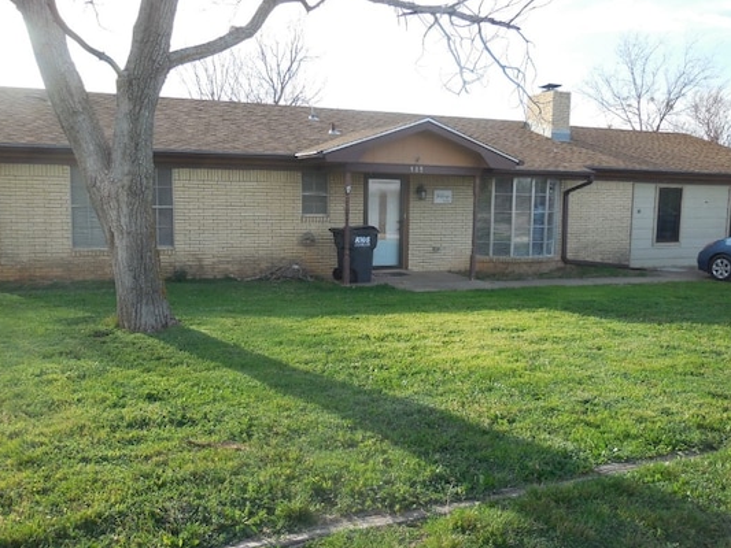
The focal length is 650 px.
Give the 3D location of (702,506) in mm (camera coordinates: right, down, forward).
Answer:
(1857, 1280, 3586)

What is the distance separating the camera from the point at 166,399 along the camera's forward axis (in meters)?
5.21

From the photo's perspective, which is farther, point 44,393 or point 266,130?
point 266,130

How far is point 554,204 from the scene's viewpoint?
53.7 feet

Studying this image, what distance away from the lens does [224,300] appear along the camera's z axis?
1062 centimetres

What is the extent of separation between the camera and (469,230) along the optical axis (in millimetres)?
15770

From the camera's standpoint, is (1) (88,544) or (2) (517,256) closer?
(1) (88,544)

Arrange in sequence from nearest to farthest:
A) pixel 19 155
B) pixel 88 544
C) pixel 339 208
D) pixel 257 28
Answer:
1. pixel 88 544
2. pixel 257 28
3. pixel 19 155
4. pixel 339 208

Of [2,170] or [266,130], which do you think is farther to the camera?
[266,130]

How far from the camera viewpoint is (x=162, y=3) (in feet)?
24.9

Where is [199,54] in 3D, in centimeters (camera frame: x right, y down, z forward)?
(-205, -272, 812)

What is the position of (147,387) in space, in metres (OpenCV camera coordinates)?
(-1.84, 0.95, 5.50)

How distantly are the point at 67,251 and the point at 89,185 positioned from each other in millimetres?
5534

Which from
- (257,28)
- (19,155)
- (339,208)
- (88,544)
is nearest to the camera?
(88,544)

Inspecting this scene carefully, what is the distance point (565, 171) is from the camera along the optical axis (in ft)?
51.0

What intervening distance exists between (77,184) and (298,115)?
6.11 metres

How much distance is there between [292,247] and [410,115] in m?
6.67

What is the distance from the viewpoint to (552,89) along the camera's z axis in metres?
18.7

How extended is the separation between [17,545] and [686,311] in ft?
31.3

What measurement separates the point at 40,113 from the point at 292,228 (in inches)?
226

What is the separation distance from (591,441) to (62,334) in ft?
19.5

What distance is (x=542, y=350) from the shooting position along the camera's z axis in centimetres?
720

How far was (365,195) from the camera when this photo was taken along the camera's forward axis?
14.8 meters
